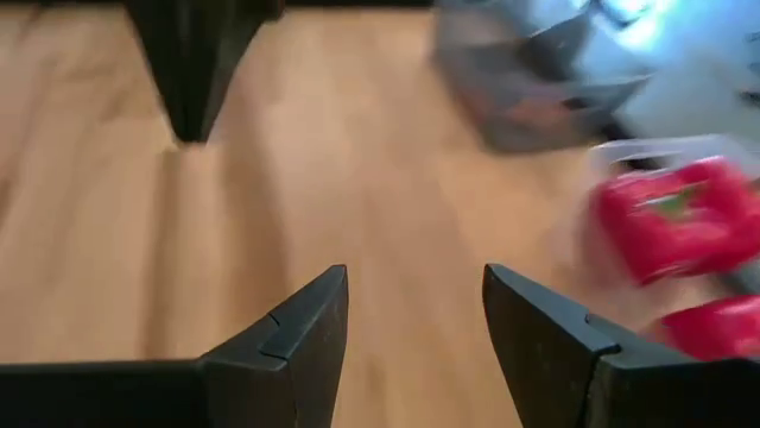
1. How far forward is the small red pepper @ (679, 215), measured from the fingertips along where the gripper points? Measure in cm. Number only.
11
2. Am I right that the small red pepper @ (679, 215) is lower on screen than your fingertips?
no
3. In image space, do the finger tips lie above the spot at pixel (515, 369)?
yes
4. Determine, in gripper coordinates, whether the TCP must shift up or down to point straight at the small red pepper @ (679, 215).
down
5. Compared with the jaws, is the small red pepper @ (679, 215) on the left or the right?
right
